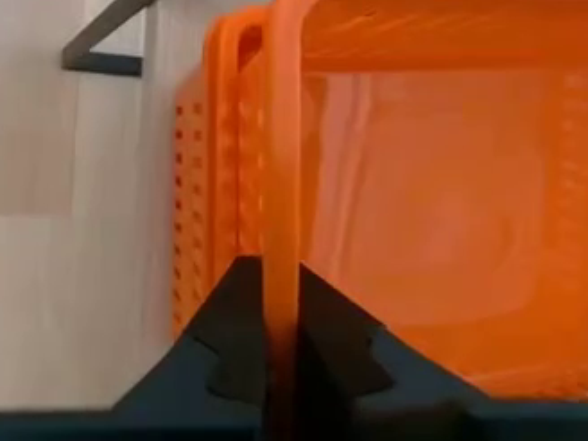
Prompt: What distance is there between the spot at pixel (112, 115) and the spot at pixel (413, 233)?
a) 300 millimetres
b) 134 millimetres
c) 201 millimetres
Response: c

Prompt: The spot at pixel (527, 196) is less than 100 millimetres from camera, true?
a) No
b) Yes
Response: a

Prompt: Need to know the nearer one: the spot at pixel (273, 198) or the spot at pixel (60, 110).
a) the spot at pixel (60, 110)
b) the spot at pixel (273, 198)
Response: b

